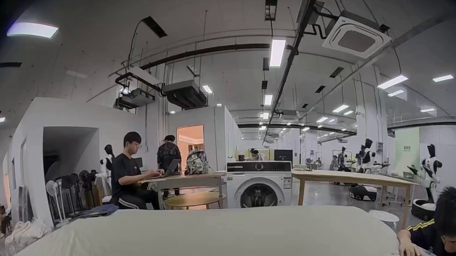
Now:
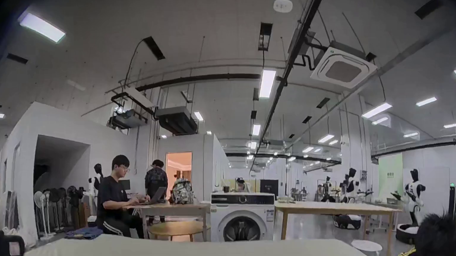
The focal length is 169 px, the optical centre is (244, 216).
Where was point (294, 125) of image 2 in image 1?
[307, 95]
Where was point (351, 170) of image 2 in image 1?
[368, 140]
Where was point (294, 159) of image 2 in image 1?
[307, 129]
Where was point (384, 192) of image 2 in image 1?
[401, 165]
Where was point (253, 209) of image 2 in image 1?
[270, 176]
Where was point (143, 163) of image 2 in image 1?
[154, 139]
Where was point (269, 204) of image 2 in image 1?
[286, 171]
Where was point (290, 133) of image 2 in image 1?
[303, 103]
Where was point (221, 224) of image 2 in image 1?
[237, 192]
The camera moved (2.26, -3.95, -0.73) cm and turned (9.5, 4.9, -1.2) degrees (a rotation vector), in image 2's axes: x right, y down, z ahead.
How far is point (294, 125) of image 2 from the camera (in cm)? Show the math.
In image 1: (307, 95)
Lens distortion: too large to triangulate
Estimated depth ≈ 816.4 cm
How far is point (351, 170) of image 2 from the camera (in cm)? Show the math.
In image 1: (368, 140)
Lens distortion: too large to triangulate
Estimated depth ≈ 369.0 cm
